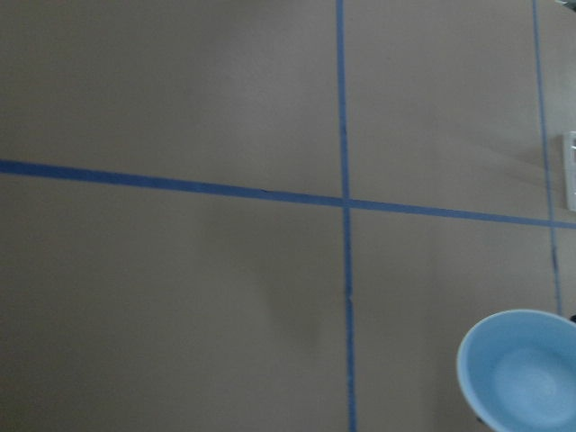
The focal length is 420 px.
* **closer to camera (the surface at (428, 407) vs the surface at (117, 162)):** The surface at (117, 162).
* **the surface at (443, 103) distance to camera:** 52.3 cm.
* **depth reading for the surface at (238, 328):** 39.2 cm.
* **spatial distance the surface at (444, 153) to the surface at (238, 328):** 32.2 cm.
